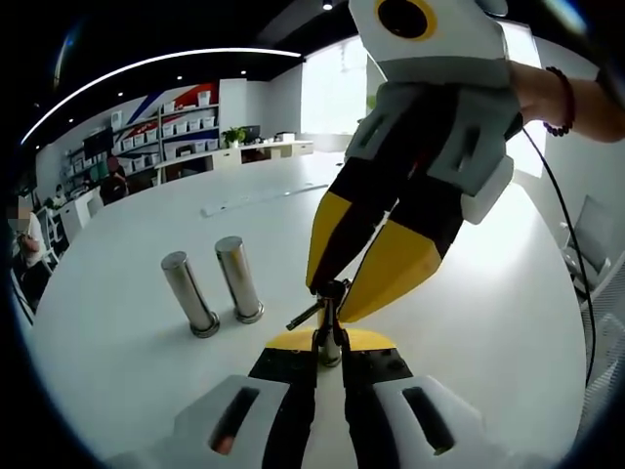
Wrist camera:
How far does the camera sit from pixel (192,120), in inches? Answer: 136.3
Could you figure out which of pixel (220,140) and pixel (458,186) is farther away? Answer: pixel (220,140)
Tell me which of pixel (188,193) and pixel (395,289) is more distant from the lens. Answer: pixel (188,193)
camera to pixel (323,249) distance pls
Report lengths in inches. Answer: 3.7
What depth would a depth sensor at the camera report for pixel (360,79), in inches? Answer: 99.4
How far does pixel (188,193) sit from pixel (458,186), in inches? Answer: 23.6
